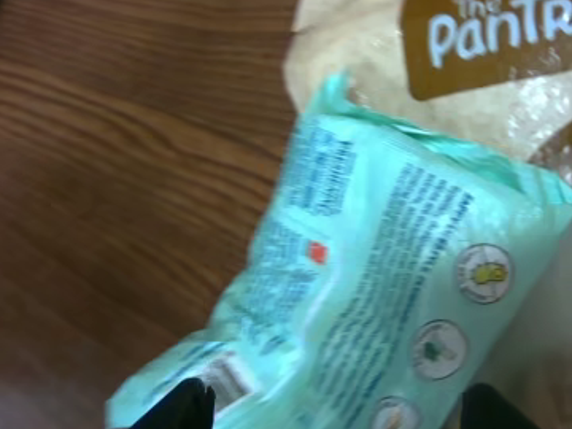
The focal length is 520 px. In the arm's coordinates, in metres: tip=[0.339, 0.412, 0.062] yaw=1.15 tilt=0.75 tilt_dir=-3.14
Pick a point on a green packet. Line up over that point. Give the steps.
Green packet: pixel (410, 229)
Going straight down, the gripper lands at: (391, 395)
Offset right in the picture ≈ 0.007 m
Offset up in the picture ≈ 0.037 m
Picture right, in the arm's axes = (cos(yaw), sin(yaw)) = (cos(1.15), sin(1.15)) = (0.408, 0.913)
Picture up, in the arm's axes = (-sin(yaw), cos(yaw)) = (-0.913, 0.408)
Move = offset right · picture right + offset up · picture up = 0.007 · (0.408, 0.913) + 0.037 · (-0.913, 0.408) = (-0.031, 0.021) m
New position = tip + move = (0.339, 0.412) + (-0.031, 0.021) = (0.308, 0.433) m
Distance to move = √((-0.031)² + 0.021²) = 0.037 m
Already lined up (within 0.02 m)? 0.037 ≥ 0.02, so no
